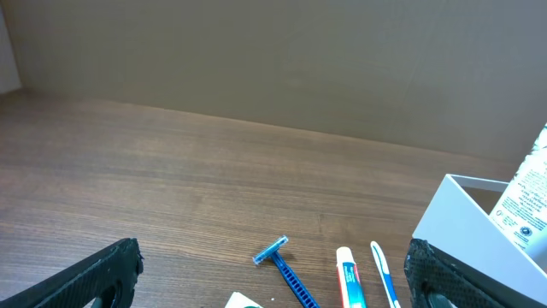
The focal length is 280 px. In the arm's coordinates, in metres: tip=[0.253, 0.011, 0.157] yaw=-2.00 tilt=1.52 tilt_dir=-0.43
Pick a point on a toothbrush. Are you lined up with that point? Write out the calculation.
Toothbrush: pixel (379, 256)
Going straight down, the gripper lands: below the image
Offset right in the image ≈ 0.147 m
Offset up in the image ≈ 0.154 m
Image right, in the arm's axes = (cos(yaw), sin(yaw)) = (cos(-2.00), sin(-2.00)) = (-0.416, -0.909)
Image up, in the arm's axes = (-sin(yaw), cos(yaw)) = (0.909, -0.416)
Move = offset right × image right + offset up × image up = 0.147 × (-0.416, -0.909) + 0.154 × (0.909, -0.416) = (0.079, -0.198) m
New position = tip + move = (0.253, 0.011) + (0.079, -0.198) = (0.332, -0.187) m
Length of the move = √(0.079² + (-0.198)²) = 0.213 m
Lined up (within 0.02 m)? 0.213 ≥ 0.02, so no
